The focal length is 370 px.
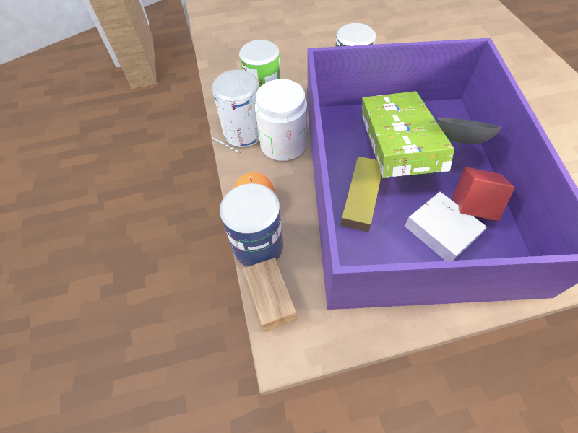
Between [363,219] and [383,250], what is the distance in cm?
5.4

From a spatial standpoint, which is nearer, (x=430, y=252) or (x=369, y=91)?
(x=430, y=252)

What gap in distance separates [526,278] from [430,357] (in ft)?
3.382

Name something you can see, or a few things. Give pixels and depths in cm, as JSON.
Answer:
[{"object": "jar", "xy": [282, 119], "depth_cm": 54.9}, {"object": "bowl", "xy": [467, 131], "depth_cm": 50.8}, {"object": "block", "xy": [362, 195], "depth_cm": 55.4}, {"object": "can", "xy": [237, 107], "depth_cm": 56.9}]

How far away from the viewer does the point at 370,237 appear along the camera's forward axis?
54.0 cm

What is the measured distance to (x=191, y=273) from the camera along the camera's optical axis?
153.1cm

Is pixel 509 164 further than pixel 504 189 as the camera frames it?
Yes

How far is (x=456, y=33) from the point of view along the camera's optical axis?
0.810 m

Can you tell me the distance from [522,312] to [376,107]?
37.3 cm

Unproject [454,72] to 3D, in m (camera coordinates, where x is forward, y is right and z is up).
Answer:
(0.643, 0.292, 0.253)

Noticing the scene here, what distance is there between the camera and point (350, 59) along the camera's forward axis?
2.010ft

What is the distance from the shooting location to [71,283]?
1.525 metres

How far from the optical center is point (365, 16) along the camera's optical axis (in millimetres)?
860

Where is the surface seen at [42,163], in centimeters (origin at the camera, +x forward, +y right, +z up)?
(189.4, -127.9, 27.5)

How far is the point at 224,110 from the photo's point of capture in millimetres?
580

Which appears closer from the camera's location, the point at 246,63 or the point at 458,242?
the point at 458,242

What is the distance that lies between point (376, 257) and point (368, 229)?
4.5 cm

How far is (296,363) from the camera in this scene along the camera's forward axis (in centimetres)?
45.3
